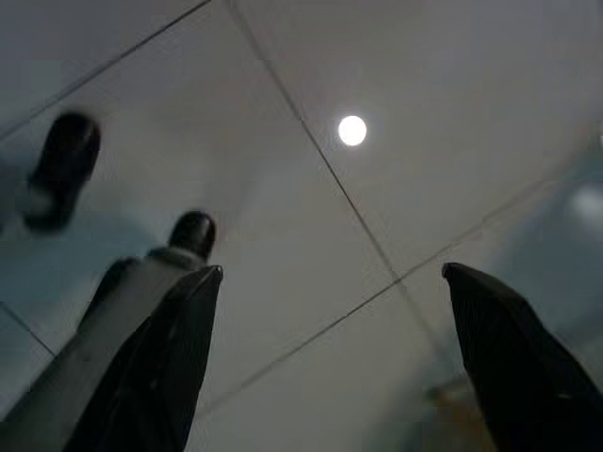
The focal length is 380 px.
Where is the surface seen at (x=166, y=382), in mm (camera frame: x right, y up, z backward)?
(-26, -31, -73)

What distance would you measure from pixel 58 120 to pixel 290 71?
0.34 m

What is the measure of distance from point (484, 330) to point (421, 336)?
2.354 ft

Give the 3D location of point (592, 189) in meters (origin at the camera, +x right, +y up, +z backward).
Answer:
(0.643, 0.070, -0.841)

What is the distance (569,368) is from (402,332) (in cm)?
69.8

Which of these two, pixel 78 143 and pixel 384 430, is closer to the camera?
pixel 78 143

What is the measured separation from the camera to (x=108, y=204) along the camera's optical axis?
0.56 m

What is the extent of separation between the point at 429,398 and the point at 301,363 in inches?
12.53

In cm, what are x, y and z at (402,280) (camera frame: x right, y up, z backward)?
(18.5, -10.7, -69.7)

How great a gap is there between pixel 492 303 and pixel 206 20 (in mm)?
579

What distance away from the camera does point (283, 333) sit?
655 mm

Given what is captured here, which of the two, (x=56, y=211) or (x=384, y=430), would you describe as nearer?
(x=56, y=211)

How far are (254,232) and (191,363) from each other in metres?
0.53

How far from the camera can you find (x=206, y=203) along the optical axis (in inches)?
23.19

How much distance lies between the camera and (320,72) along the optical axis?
58.7cm

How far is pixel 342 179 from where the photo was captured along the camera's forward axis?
631 millimetres

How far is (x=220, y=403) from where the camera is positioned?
660 millimetres

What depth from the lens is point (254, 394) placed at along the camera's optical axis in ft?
2.20

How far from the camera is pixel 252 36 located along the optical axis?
1.828 ft

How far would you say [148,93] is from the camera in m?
0.55
